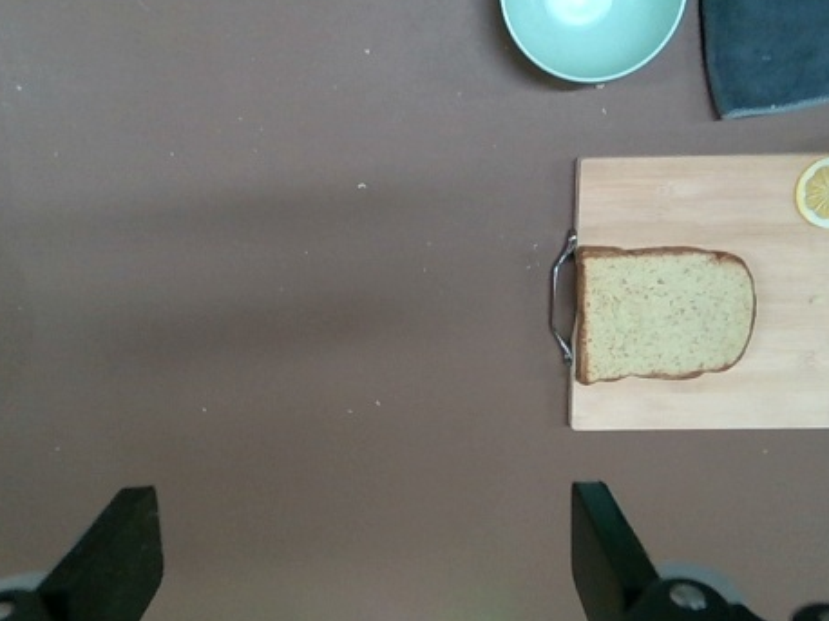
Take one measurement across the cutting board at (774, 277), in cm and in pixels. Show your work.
True size ≈ 23.5 cm
Edge pixels: (774, 156), (776, 428)
Size in the image = sqrt((776 - 774)^2 + (428 - 156)^2) = 272 px
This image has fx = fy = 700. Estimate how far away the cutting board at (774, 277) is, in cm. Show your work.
Depth = focal length * true size / size in the image = 700 * 23.5 / 272 = 60.5 cm
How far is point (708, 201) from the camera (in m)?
0.565
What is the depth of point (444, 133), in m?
0.569
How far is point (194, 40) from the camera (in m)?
0.557
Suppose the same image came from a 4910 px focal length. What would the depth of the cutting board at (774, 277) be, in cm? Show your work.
Depth = focal length * true size / size in the image = 4910 * 23.5 / 272 = 424.2 cm
